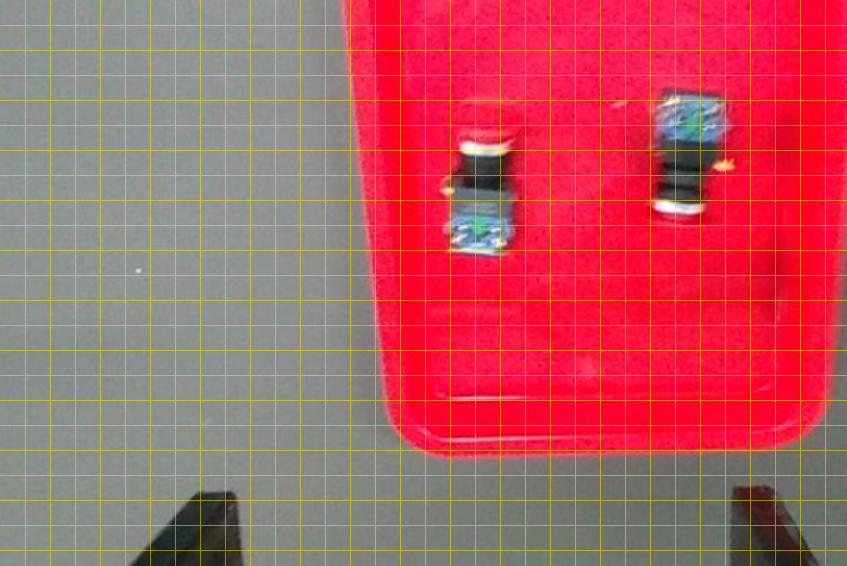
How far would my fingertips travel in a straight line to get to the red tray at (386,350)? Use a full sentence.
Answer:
The gap from the gripper tips to the red tray at (386,350) is around 0.342 metres.
